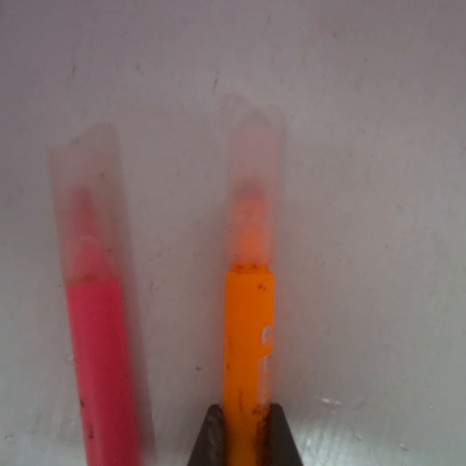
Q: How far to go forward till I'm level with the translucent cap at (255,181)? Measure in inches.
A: about 1.2 in
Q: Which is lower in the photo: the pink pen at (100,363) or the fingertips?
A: the fingertips
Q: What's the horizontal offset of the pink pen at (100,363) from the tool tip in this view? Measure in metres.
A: left 0.040 m
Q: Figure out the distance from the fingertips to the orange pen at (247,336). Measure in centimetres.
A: about 3.3 cm
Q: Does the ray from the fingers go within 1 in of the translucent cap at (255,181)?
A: no
